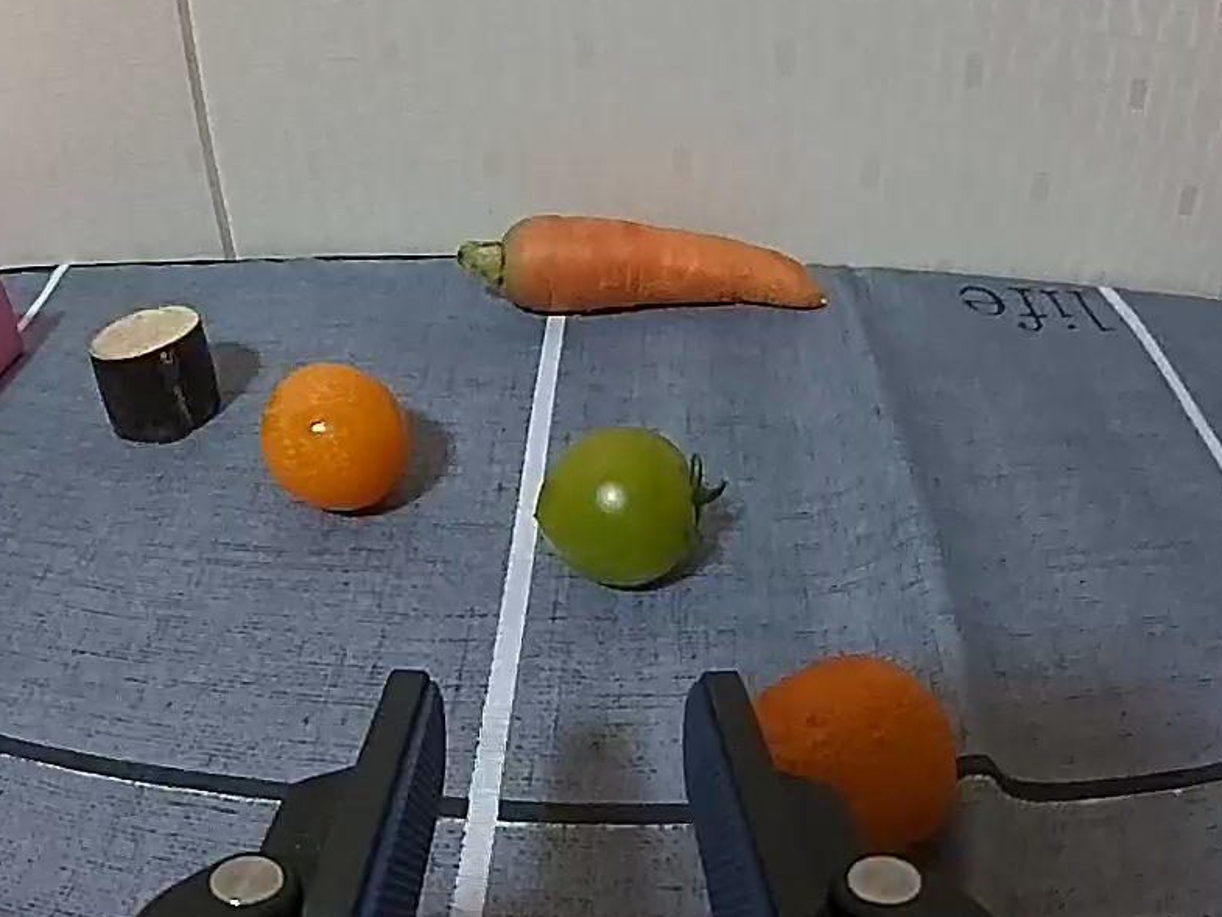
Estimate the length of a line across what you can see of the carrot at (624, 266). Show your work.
True size ~ 10.5 cm
Endpoints: (463, 266), (802, 266)
Size in pixels = 802 - 463 = 339 px
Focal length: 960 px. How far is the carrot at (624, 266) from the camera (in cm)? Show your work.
Distance = focal length * true size / size in pixels = 960 * 10.5 / 339 = 29.7 cm
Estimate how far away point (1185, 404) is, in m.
0.248
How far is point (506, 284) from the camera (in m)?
0.286
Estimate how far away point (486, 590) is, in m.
0.205
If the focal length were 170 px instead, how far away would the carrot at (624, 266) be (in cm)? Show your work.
Distance = focal length * true size / size in pixels = 170 * 10.5 / 339 = 5.3 cm
